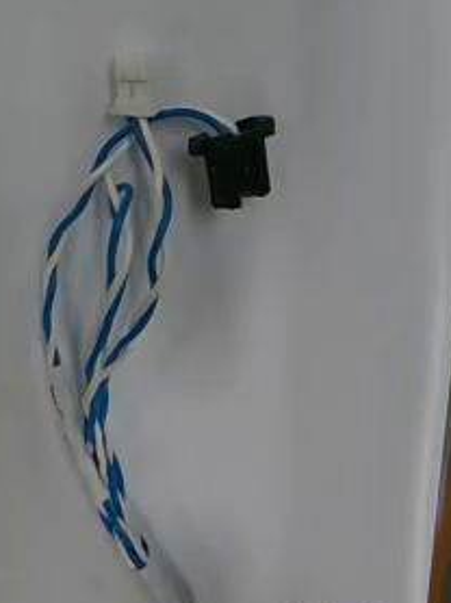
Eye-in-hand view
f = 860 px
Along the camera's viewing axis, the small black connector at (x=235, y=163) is 112 millimetres out.
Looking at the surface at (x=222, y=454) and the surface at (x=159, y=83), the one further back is the surface at (x=222, y=454).
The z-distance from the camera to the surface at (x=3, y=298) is 121 millimetres.
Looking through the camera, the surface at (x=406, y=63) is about 116 millimetres away.
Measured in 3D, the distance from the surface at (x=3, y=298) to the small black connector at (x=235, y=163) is 39 millimetres.
